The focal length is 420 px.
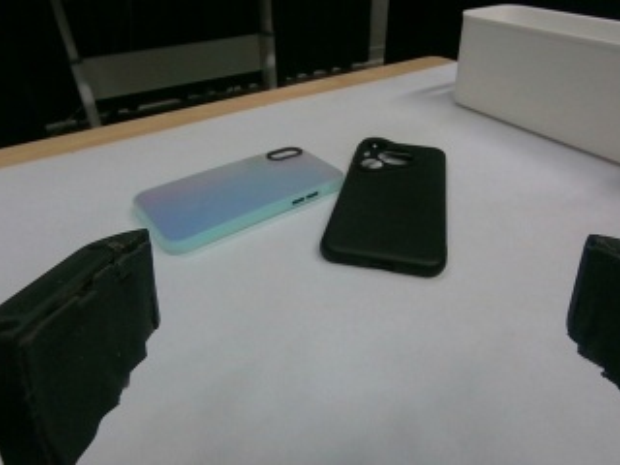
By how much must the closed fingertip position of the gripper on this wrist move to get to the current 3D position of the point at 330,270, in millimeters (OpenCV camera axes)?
(-1, 15, 142)

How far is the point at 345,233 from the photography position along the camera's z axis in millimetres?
268

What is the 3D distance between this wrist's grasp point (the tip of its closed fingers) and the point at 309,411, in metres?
0.100

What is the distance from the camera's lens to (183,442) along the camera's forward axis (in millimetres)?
173

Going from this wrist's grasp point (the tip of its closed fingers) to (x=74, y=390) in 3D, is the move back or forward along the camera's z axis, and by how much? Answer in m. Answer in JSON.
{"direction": "back", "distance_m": 0.047}

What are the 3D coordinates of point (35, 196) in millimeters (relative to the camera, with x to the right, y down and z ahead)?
(-208, -27, 324)

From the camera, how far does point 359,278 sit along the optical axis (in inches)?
9.84

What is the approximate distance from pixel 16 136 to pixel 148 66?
525mm

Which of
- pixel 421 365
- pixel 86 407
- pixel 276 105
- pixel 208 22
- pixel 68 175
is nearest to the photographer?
pixel 86 407

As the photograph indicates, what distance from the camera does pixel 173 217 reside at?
28.6 centimetres

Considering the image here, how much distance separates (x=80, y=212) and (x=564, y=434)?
321 millimetres

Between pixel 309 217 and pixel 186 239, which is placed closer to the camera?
pixel 186 239

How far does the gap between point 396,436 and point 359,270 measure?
0.338 ft

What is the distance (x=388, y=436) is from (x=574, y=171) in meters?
0.301

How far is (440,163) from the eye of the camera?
34.4cm

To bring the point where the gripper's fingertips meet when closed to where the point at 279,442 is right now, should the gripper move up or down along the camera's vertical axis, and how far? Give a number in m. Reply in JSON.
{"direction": "down", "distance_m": 0.079}

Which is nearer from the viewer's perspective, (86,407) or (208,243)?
(86,407)

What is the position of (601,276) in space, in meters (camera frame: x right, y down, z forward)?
(0.056, 0.008, 0.078)

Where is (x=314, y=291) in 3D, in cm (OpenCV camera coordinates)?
(0.3, 3.4, 24.1)

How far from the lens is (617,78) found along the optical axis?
13.21 inches

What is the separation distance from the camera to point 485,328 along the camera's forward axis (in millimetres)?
218

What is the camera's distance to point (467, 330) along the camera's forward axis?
217 millimetres

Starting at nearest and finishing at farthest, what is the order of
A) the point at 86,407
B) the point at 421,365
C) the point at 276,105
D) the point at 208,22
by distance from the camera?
the point at 86,407, the point at 421,365, the point at 276,105, the point at 208,22

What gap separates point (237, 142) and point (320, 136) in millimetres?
80

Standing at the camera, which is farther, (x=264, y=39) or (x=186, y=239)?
(x=264, y=39)

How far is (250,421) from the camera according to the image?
7.06 inches

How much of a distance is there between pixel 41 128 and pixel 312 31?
1.537 metres
